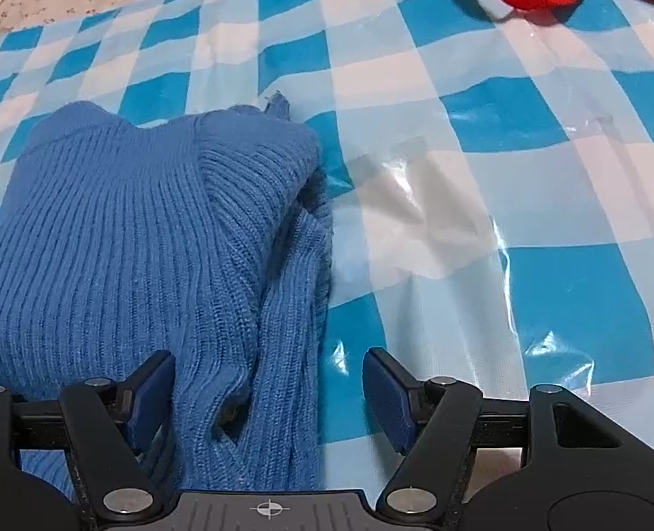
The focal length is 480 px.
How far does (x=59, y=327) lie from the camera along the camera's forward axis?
0.159 m

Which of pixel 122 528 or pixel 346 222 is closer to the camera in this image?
pixel 122 528

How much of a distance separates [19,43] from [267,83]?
0.389 metres

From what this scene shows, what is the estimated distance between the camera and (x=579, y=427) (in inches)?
3.15

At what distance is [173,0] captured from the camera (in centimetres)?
44.1

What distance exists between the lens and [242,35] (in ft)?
1.180

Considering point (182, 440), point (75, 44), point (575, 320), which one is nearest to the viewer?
point (182, 440)

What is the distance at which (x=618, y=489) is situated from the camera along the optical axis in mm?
56

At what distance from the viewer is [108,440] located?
7.0cm

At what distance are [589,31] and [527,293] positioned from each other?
0.219 meters

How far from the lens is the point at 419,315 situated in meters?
0.176

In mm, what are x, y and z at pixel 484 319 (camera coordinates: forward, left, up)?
(165, -56, -19)

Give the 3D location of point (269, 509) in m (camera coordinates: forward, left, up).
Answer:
(0.057, 0.007, -0.032)

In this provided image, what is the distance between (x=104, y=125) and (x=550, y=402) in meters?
0.264

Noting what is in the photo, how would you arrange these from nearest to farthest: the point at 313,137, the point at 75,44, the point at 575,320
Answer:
the point at 575,320, the point at 313,137, the point at 75,44

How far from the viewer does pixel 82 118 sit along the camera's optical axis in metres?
0.257

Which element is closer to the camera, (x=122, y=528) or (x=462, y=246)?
(x=122, y=528)

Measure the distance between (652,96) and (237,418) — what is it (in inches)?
10.62

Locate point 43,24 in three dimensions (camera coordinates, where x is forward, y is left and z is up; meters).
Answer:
(0.477, 0.352, 0.305)

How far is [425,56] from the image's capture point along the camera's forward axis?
0.270m

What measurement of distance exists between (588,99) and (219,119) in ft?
0.635

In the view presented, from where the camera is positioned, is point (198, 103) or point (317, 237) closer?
point (317, 237)

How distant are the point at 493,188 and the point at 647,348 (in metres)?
0.092
